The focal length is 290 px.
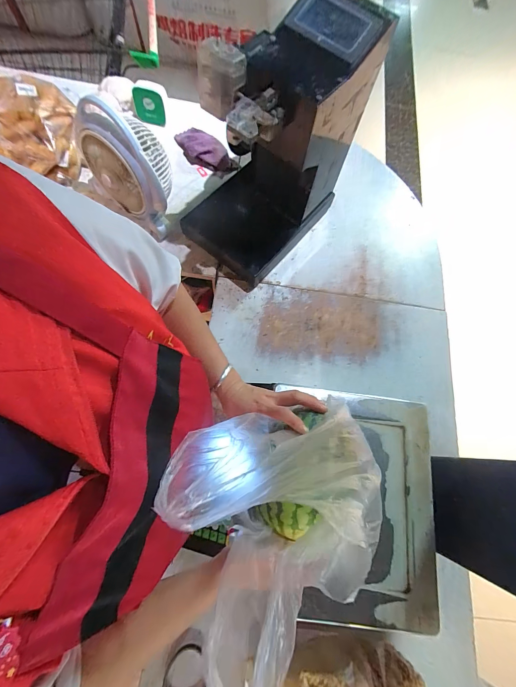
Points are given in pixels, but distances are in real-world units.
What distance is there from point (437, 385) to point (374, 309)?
0.787ft

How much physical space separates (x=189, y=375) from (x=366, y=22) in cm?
60.4

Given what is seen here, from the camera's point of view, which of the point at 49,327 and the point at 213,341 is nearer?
the point at 49,327

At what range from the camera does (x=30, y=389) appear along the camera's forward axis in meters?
0.186

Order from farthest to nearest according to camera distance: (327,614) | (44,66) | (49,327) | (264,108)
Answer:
(44,66), (264,108), (327,614), (49,327)

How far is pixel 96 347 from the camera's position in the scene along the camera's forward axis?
0.768 feet

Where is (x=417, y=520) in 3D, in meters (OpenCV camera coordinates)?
(0.266, 0.296, 0.477)

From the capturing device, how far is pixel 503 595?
1306mm

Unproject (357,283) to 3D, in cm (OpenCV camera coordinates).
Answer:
(27.3, -16.1, 79.2)

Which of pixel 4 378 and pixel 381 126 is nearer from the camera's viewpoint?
pixel 4 378

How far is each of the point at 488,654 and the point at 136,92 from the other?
7.890 feet

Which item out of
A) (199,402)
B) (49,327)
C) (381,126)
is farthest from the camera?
(381,126)

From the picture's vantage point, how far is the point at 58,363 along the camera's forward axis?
0.201 m

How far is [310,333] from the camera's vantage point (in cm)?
74.4

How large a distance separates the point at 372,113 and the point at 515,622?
87.80 inches

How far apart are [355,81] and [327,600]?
824 millimetres

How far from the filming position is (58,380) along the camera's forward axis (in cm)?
19.7

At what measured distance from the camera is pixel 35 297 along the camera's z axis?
20.1 cm

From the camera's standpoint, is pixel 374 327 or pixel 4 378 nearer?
pixel 4 378

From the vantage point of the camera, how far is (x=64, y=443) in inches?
8.14

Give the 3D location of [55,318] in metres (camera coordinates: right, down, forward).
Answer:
(-0.143, -0.017, 0.211)

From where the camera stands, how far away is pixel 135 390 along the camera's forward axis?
0.262 m

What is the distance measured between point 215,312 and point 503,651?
1.793m
